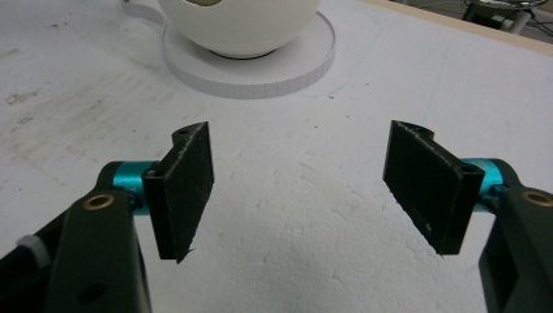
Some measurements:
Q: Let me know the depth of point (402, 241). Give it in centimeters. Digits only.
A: 16.2
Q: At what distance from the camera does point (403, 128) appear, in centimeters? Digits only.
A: 9.8
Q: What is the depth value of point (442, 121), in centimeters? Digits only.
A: 22.5
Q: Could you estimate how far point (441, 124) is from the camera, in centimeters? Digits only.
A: 22.3
